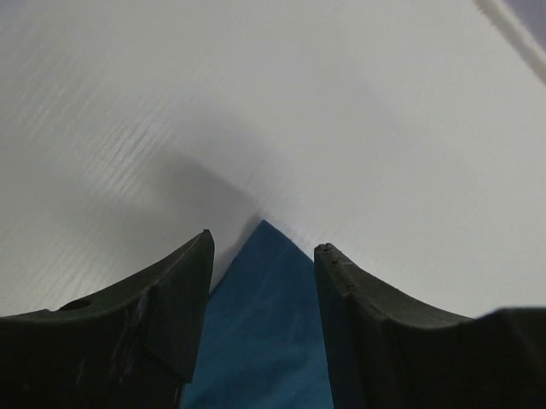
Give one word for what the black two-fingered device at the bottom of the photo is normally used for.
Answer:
Grasping
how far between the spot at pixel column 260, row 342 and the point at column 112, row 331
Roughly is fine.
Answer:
Going straight from the spot at pixel column 260, row 342 to the point at column 112, row 331 covers 137 millimeters.
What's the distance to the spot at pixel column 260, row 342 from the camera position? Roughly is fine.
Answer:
The spot at pixel column 260, row 342 sits 191 millimeters from the camera.
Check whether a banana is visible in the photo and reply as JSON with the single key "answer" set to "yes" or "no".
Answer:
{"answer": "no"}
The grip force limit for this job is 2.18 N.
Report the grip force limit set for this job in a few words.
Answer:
2.18 N
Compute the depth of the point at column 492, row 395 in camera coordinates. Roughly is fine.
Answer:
The range from the camera to the point at column 492, row 395 is 37 millimeters.
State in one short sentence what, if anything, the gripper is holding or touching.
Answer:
A piece of dark blue fabric is between the gripper's fingers.
